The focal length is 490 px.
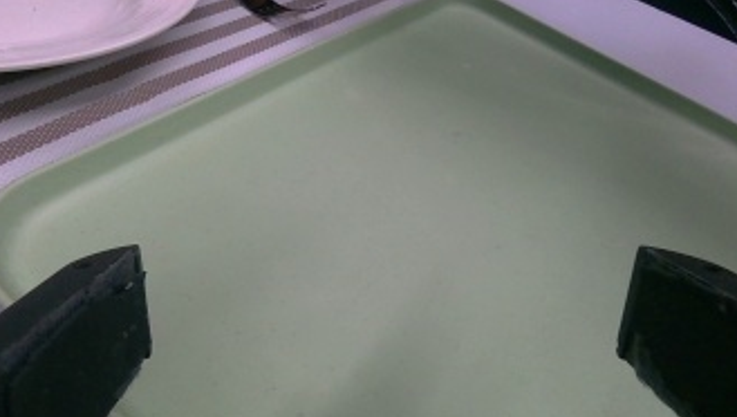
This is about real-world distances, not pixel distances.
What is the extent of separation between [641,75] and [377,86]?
20.4cm

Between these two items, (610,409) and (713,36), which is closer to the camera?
(610,409)

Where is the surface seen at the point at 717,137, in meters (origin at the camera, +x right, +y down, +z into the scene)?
(0.235, -0.047, 0.342)

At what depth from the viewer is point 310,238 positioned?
0.642ft

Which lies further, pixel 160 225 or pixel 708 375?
pixel 160 225

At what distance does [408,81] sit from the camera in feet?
0.97

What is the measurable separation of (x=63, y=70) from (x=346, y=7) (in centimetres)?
19.2

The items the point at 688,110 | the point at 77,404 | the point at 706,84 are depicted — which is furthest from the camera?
the point at 706,84

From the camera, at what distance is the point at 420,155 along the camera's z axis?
0.25m

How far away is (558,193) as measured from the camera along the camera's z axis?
0.26 m

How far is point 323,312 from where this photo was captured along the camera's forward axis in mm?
174

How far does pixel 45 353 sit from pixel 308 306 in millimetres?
118

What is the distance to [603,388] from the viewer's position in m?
0.18

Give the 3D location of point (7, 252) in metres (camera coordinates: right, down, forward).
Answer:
(-0.122, 0.015, 0.156)

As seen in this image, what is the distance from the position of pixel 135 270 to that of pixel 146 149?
0.432 feet

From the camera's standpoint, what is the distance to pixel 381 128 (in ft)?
0.85

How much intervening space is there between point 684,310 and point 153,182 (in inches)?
7.12

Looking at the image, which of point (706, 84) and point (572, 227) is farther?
point (706, 84)

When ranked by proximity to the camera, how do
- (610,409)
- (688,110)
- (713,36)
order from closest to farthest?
1. (610,409)
2. (688,110)
3. (713,36)

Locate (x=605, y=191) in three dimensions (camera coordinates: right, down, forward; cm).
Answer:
(12.9, -0.9, 27.2)

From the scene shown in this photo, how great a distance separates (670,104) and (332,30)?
0.24m

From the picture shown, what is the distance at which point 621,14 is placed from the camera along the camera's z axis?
481 millimetres

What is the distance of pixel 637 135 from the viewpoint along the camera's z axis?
12.70 inches
